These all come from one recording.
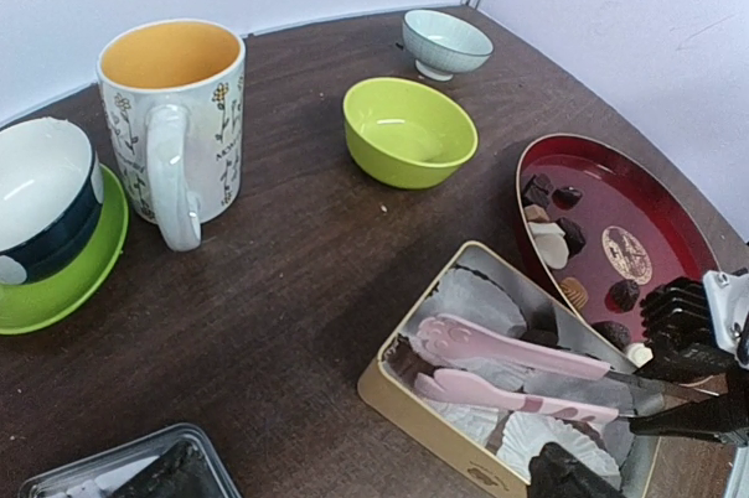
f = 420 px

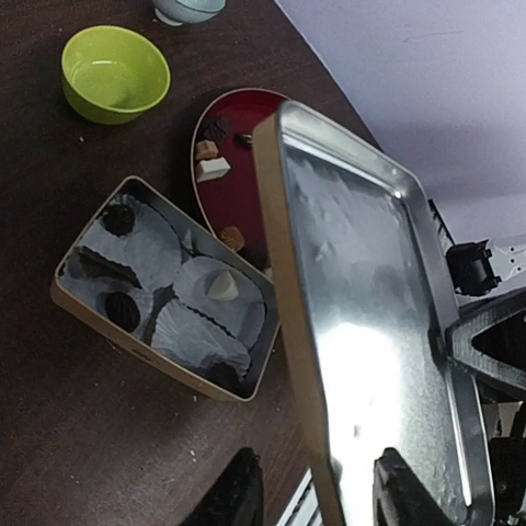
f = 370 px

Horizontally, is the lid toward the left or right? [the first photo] Left.
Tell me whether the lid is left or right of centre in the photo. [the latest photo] Right.
